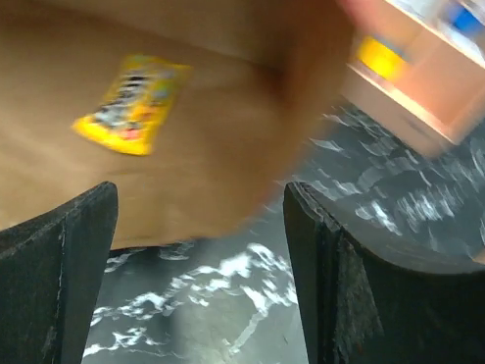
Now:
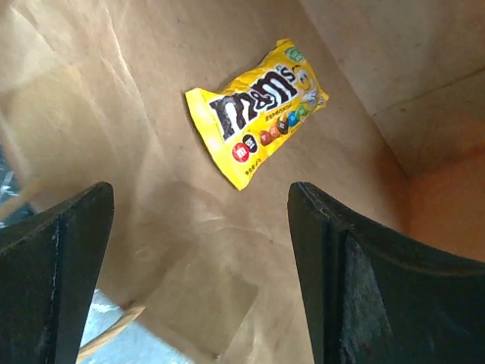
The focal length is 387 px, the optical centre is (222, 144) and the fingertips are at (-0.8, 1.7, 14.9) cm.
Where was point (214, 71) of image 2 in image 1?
[89, 103]
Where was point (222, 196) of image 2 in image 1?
[133, 164]
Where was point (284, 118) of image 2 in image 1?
[154, 97]
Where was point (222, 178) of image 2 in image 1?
[126, 155]
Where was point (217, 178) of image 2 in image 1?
[122, 157]
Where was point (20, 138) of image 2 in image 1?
out of view
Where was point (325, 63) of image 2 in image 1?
[174, 48]
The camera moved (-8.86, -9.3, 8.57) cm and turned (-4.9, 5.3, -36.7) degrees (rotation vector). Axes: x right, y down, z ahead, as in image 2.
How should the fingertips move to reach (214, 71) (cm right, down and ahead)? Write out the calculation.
Match in image 1: (89, 103)
Lens distortion: small
Corrected for the turn = (89, 103) rotated by (4.9, -5.3, 36.7) degrees = (112, -18)
Shift in x = 112 - 214 = -102 px
Pixels from centre = 112 - 222 = -110 px
Depth = (focal length * move right - pixels from centre * move ahead) / shift = (387 * (-8.86) - (-110) * 8.57) / (-102) = (-3428.82 - (-942.7)) / (-102) = -2486.12 / (-102) = 24.4 cm
Right of the camera = (x - centre x) * depth / focal length = (214 - 222) * 24.4 / 387 = -0.5 cm
Down from the camera = (y - centre y) * depth / focal length = (71 - 144) * 24.4 / 387 = -4.6 cm
From the fingertips = (right, down, depth) - fingertips = (-0.5, -4.6, 24.4) - (-0.8, 1.7, 14.9) = (0.3, -6.3, 9.5) cm
Between the fingers? no
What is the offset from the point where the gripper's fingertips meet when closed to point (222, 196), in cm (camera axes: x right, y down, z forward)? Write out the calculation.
Match in image 1: (133, 164)
Lens distortion: small
Corrected for the turn = (133, 164) rotated by (4.9, -5.3, 36.7) degrees = (113, 63)
Shift in y = 63 - 196 = -133 px
Pixels from centre = 63 - 144 = -81 px
Depth = (focal length * move down - pixels from centre * move ahead) / shift = (387 * (-9.3) - (-81) * 8.57) / (-133) = (-3599.1 - (-694.17)) / (-133) = -2904.93 / (-133) = 21.8 cm
Right of the camera = (x - centre x) * depth / focal length = (222 - 222) * 21.8 / 387 = 0.0 cm
Down from the camera = (y - centre y) * depth / focal length = (196 - 144) * 21.8 / 387 = 2.9 cm
From the fingertips = (right, down, depth) - fingertips = (0.0, 2.9, 21.8) - (-0.8, 1.7, 14.9) = (0.8, 1.2, 6.9) cm
Between the fingers? no
